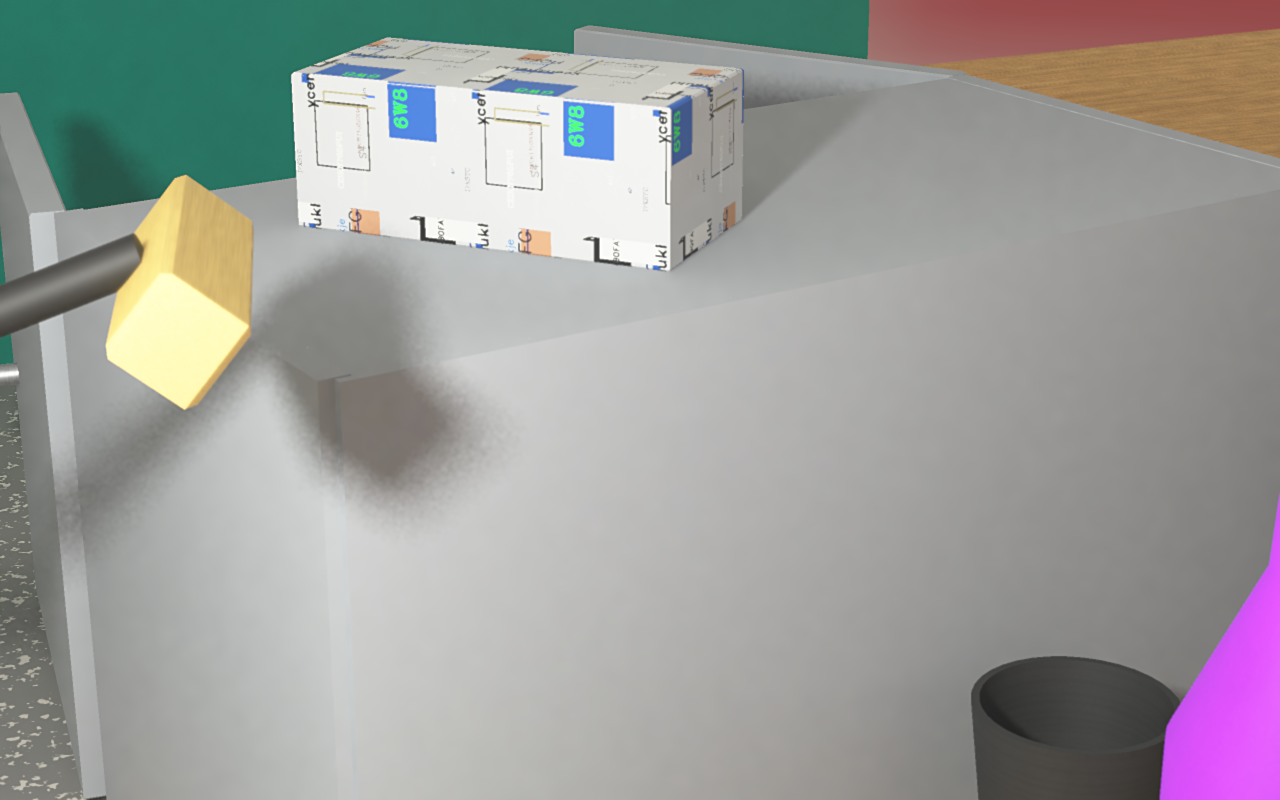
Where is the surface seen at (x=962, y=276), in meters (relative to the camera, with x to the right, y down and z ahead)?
(0.113, -0.043, 0.806)

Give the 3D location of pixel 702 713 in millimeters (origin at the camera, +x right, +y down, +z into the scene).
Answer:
(22, 109, 798)

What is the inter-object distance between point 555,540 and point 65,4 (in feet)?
2.524

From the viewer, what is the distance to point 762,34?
62.55 inches

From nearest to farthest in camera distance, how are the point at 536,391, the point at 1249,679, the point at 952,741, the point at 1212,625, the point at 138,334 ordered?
the point at 138,334 → the point at 1249,679 → the point at 536,391 → the point at 952,741 → the point at 1212,625

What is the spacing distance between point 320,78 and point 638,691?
243 millimetres

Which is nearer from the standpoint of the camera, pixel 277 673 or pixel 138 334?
pixel 138 334

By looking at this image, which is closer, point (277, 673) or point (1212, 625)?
point (277, 673)

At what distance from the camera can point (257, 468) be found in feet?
2.397

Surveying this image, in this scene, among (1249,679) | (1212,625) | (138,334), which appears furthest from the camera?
(1212,625)

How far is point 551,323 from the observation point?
0.731 m

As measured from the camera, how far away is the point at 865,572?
82.2cm

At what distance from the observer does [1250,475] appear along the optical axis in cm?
92.7

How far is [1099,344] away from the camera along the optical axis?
85.6cm

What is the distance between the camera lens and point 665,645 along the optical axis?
0.779 metres

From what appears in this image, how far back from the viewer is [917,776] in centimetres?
86.9

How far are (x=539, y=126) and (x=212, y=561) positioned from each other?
0.608ft

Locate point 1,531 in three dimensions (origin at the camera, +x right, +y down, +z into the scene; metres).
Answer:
(-0.336, 0.069, 1.206)

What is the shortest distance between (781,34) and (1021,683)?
829 millimetres

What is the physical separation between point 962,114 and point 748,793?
33.9 centimetres

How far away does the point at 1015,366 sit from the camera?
83.4 cm

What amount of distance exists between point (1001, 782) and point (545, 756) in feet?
0.540
